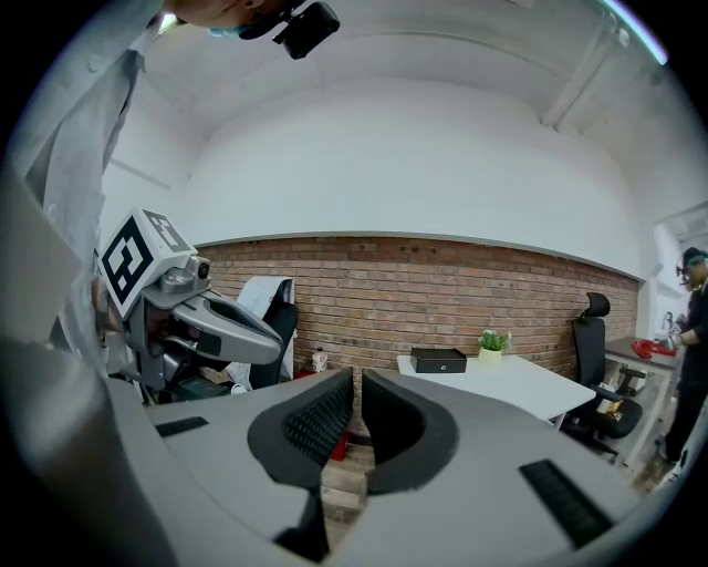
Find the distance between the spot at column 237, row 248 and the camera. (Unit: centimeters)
approx. 124.5 centimeters
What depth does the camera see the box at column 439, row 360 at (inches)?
approx. 26.7 inches
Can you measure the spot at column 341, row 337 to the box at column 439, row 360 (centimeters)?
approx. 59.5 centimeters
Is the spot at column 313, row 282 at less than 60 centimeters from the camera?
nope
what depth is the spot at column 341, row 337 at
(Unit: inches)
approx. 40.5 inches
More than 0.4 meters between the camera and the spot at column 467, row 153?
yep
